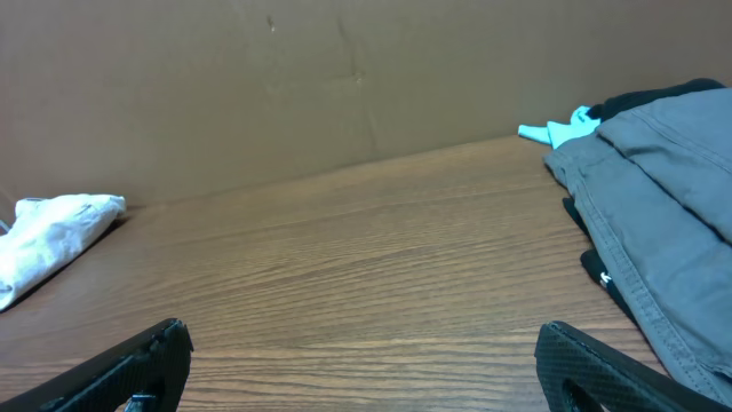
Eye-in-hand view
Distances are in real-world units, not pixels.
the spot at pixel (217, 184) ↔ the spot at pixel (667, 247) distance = 26.5 in
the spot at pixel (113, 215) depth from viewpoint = 27.2 in
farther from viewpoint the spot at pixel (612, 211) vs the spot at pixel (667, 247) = the spot at pixel (612, 211)
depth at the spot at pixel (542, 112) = 22.6 in
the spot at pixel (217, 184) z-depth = 28.0 in
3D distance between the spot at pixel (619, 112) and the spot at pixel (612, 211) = 7.5 in
